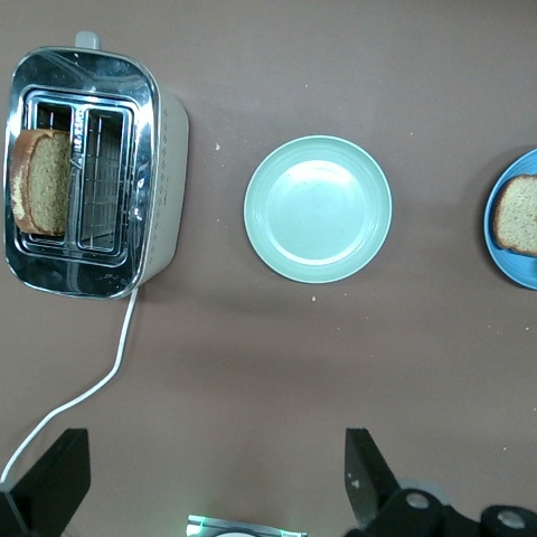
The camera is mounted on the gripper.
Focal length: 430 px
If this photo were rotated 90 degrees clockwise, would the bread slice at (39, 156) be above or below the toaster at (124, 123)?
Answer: above
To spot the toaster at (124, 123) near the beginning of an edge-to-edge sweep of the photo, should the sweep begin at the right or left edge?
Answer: left
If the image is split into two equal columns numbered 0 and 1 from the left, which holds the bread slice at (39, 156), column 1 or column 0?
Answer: column 0
